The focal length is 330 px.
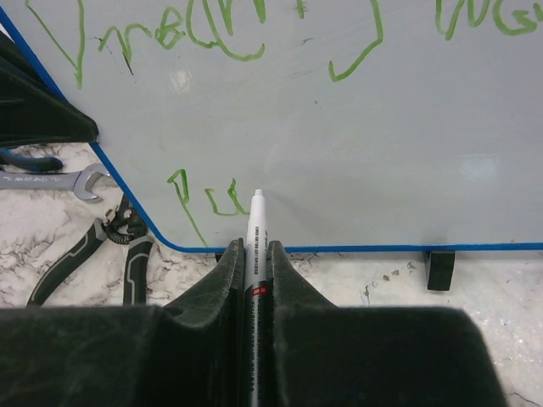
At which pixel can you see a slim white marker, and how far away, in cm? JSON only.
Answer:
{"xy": [257, 212], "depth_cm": 17.0}

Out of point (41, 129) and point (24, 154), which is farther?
point (24, 154)

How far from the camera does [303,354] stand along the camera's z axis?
0.103 feet

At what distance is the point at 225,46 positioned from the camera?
145 mm

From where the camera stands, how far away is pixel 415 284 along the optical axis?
0.222 metres

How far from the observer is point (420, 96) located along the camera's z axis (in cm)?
14.5

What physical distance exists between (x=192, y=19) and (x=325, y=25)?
5.6cm

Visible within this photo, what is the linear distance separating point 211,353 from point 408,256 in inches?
7.82

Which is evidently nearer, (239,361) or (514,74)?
(239,361)

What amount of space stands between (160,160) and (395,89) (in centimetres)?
13.6

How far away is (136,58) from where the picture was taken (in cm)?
15.7

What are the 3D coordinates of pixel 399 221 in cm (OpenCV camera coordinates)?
(7.6, 1.0, 20.1)

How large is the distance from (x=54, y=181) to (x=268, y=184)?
11.34 inches

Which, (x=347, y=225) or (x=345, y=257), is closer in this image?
(x=347, y=225)

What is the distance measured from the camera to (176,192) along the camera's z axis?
0.715ft

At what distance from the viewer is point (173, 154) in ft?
0.643

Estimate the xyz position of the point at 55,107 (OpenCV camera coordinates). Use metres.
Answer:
(-0.117, -0.053, 0.176)

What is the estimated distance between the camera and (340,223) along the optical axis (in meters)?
0.211
